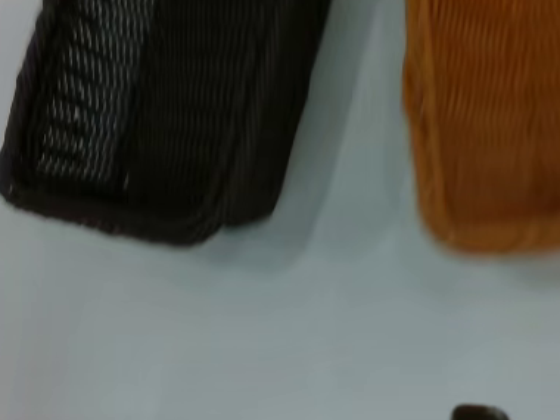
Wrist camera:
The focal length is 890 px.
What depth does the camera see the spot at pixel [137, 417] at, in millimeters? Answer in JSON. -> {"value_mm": 629}
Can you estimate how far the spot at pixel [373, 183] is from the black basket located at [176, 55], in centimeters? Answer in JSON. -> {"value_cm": 20.3}
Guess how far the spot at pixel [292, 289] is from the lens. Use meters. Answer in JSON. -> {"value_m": 0.580}
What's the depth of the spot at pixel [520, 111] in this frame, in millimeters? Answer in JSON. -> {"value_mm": 505}
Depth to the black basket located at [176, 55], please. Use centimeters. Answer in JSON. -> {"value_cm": 67.8}
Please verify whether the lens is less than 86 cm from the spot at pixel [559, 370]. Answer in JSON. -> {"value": true}
